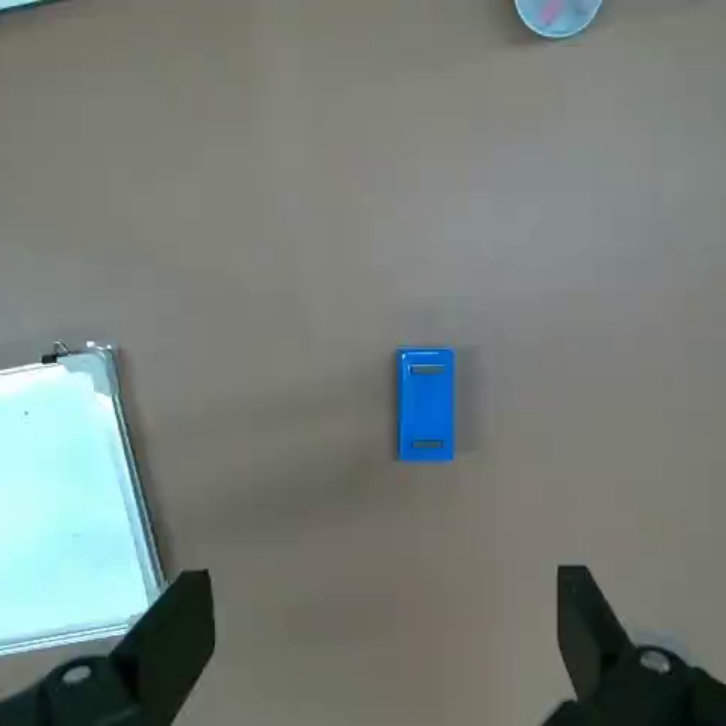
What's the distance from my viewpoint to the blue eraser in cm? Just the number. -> 55.1
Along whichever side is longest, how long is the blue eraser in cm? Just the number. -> 10.6
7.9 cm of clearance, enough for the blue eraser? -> yes
